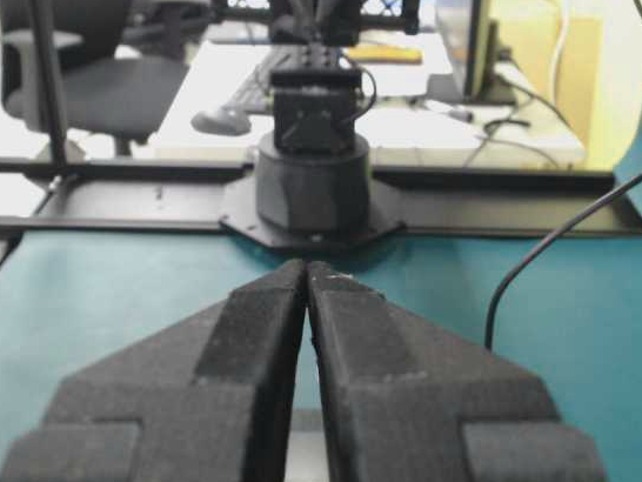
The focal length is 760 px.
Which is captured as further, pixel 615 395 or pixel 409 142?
pixel 409 142

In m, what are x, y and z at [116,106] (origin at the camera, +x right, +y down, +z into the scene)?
(-0.487, -0.322, 1.837)

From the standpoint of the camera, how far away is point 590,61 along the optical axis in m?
1.80

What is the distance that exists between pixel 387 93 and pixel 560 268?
617 mm

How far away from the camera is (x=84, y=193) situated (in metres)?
0.90

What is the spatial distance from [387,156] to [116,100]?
3.261 feet

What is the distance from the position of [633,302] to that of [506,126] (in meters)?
0.53

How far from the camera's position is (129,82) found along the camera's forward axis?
6.562ft

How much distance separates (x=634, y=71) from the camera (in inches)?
62.67

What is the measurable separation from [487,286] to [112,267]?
366 millimetres

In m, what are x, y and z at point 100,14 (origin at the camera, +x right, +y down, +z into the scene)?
(-0.584, -0.600, 2.043)

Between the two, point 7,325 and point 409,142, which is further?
point 409,142

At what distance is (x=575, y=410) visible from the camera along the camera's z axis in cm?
58.2

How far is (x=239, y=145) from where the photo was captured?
1.08 metres

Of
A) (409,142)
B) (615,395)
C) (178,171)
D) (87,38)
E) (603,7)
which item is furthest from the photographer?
(87,38)

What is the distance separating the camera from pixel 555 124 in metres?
1.21

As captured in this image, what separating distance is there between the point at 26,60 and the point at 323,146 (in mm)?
1159

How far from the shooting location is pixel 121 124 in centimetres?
176.3

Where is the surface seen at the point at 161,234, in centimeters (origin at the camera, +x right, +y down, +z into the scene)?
(-16.9, -0.7, 81.3)

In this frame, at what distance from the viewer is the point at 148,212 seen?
2.827 ft

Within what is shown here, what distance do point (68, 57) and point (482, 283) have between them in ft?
5.23

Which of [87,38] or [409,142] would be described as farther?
[87,38]

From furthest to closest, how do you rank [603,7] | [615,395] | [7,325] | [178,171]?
[603,7], [178,171], [7,325], [615,395]
